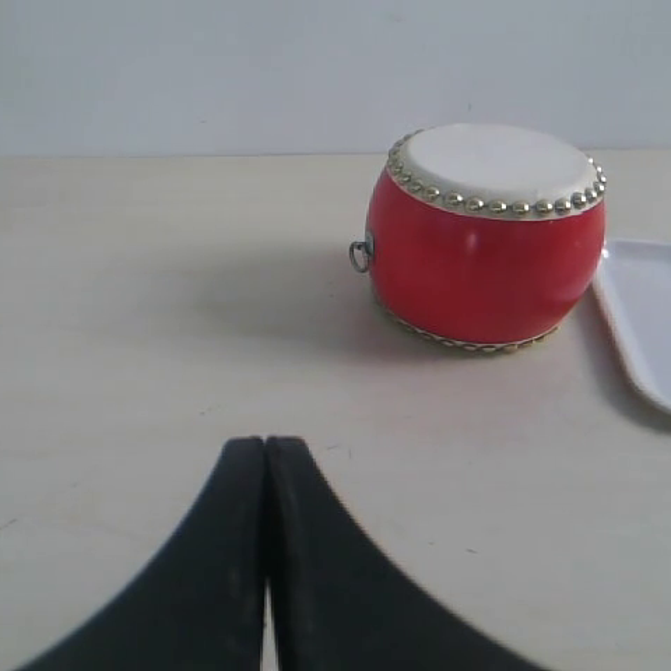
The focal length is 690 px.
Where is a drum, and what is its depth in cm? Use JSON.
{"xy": [478, 252], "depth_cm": 37.4}
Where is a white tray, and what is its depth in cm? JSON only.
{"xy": [649, 285], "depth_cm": 47.2}
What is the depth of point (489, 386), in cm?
39.4
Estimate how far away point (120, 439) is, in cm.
35.7
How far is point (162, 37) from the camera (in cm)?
59.0
